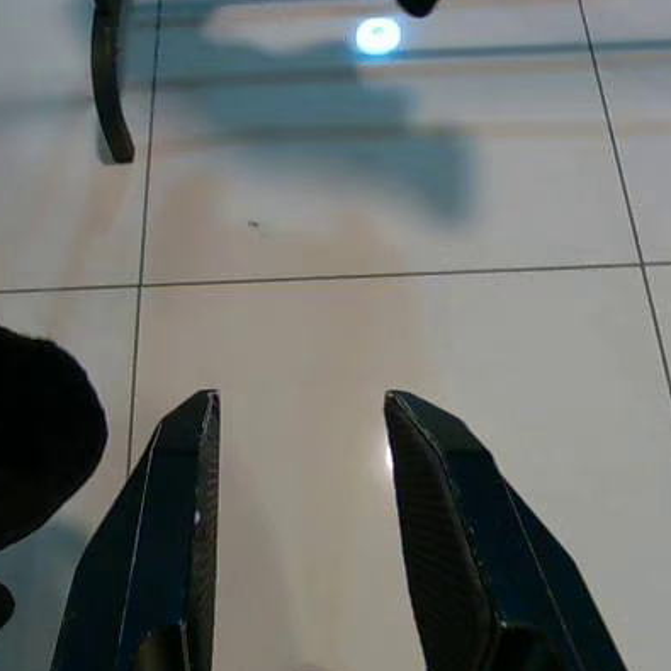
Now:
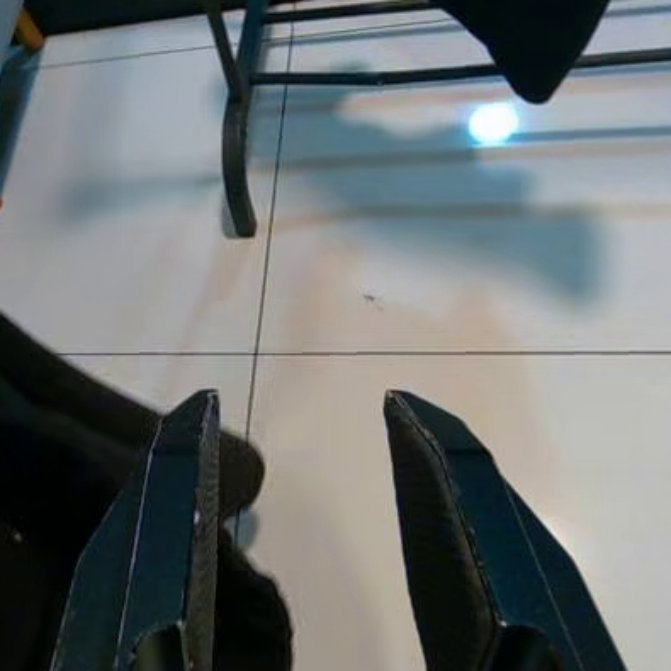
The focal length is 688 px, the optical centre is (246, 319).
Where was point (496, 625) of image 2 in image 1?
on the gripper
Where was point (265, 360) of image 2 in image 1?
[150, 292]
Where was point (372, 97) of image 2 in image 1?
[249, 10]
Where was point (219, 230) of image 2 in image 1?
[95, 156]
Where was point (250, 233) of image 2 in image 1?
[128, 159]
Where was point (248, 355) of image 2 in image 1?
[133, 287]
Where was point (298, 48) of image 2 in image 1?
out of view
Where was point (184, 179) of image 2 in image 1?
[53, 99]
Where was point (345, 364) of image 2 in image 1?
[231, 292]
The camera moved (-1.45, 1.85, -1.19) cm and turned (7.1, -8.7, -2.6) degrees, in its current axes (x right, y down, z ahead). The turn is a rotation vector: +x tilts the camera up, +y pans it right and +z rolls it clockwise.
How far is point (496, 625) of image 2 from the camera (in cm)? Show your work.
Same point in image 1: it moves with the camera, so can't triangulate
Estimated depth ≈ 6.7 cm
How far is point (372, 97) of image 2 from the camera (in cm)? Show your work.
Same point in image 1: (249, 10)
Lens distortion: small
Without the rotation = (249, 10) rotated by (-7.1, 8.7, 2.6) degrees = (364, 107)
Shift in y = 107 - 97 = 10 px
Pixels from centre = 107 - 319 = -212 px
Depth = (focal length × move down - pixels from centre × move ahead) / shift = (688 × 1.85 - (-212) × (-1.19)) / 10 = (1272.8 - 252.28) / 10 = 1020.52 / 10 = 102.1 cm
